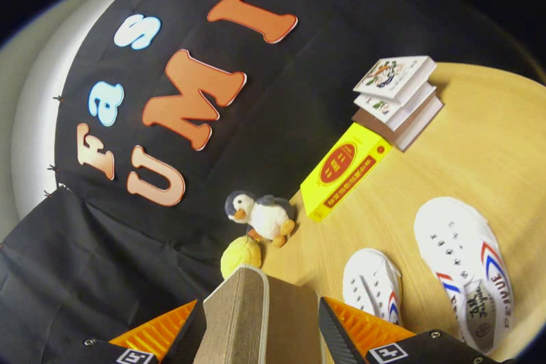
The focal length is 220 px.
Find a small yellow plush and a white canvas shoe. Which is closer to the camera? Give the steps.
Small yellow plush: pixel (241, 254), depth ≈ 68.6 cm
White canvas shoe: pixel (445, 226), depth ≈ 18.4 cm
Comparison: 18.4 < 68.6
Closer to the camera: white canvas shoe
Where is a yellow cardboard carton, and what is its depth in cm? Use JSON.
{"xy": [359, 149], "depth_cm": 46.9}
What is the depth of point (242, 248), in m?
0.70
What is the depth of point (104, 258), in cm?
100.3
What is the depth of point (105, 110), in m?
0.74
